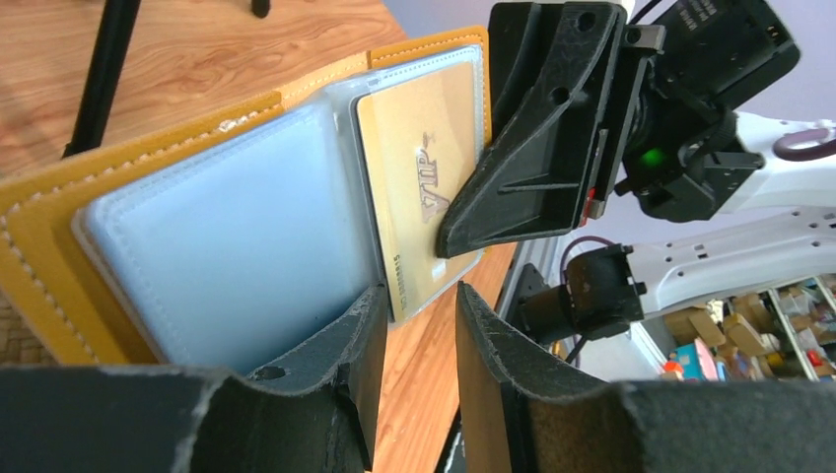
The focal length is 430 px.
how far forward must the claw go to be level with the gold credit card
(A) 3.4 cm
(B) 4.8 cm
(C) 6.9 cm
A
